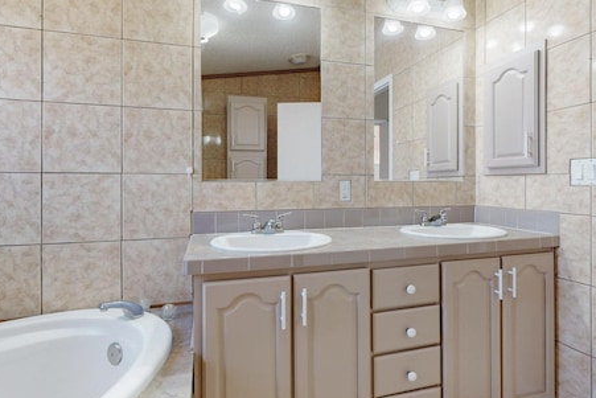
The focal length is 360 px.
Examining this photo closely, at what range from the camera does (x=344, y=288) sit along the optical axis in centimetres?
136

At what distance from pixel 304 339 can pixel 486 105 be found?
5.52 feet

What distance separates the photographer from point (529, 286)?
1626 mm

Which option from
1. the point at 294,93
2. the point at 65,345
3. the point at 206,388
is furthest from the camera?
the point at 294,93

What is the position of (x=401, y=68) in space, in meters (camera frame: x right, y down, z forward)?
(0.60, -0.76, 2.07)

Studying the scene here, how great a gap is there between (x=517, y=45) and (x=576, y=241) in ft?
3.46

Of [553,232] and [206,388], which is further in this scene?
[553,232]

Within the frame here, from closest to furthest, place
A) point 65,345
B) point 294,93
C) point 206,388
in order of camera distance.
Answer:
1. point 206,388
2. point 65,345
3. point 294,93

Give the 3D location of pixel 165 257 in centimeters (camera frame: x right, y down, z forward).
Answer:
(-63, 27, 176)

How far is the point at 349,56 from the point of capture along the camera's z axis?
1973mm

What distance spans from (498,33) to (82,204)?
234 cm

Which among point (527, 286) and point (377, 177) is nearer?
point (527, 286)

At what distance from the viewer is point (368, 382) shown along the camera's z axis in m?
1.40

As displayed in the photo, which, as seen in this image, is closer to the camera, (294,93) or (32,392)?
(32,392)

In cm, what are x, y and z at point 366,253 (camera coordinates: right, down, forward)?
(26, 20, 138)

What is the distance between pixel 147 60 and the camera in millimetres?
1707

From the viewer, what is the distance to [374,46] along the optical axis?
201cm

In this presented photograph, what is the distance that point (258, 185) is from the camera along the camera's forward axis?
187 cm

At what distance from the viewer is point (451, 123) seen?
2.15 m

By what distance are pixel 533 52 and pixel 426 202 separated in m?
0.94

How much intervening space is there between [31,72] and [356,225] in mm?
1672

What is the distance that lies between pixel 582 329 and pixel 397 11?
6.08 ft

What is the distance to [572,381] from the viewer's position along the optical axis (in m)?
1.63
